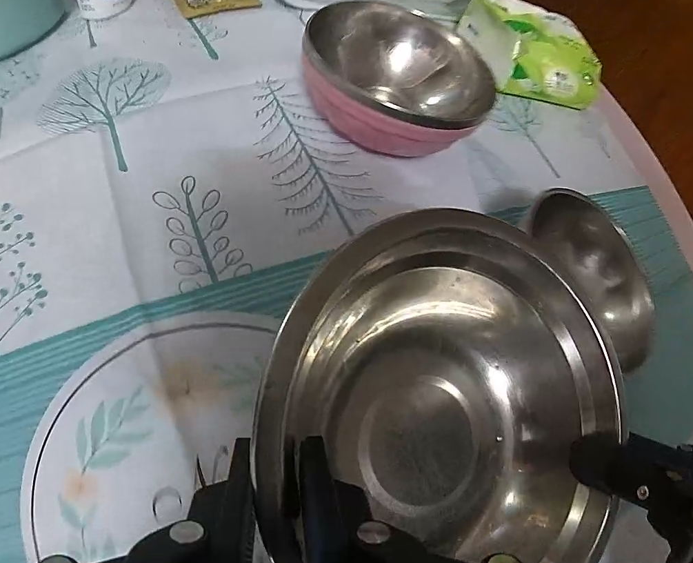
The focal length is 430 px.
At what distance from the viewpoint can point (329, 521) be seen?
0.246 ft

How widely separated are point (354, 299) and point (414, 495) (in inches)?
3.19

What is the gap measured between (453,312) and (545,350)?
45 mm

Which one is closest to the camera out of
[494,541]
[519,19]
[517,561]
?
[517,561]

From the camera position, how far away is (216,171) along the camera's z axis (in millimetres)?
236

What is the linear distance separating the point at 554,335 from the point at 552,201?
9.4 centimetres

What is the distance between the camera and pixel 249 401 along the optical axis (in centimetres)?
18.8

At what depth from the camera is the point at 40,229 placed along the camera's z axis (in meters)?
0.19

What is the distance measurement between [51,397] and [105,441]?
0.04 metres

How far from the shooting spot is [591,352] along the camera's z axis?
6.03 inches

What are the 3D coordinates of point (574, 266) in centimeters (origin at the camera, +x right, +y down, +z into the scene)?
(14.0, -1.4, 23.4)

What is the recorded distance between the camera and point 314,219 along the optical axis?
0.24 metres

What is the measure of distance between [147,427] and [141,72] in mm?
249

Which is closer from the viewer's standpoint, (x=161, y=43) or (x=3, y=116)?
(x=3, y=116)

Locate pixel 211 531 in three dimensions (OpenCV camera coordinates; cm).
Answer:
(-2.6, 5.0, 7.0)

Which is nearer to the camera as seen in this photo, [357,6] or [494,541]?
[494,541]

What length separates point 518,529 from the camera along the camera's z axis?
14.3cm

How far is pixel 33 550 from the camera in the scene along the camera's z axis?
0.13 meters

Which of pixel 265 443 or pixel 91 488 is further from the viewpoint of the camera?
pixel 91 488

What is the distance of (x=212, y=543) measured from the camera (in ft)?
0.22

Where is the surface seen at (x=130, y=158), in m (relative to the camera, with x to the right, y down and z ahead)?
(-0.126, -0.079, 0.226)

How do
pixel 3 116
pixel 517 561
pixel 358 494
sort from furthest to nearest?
pixel 3 116
pixel 358 494
pixel 517 561

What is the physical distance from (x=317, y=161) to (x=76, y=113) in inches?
6.65
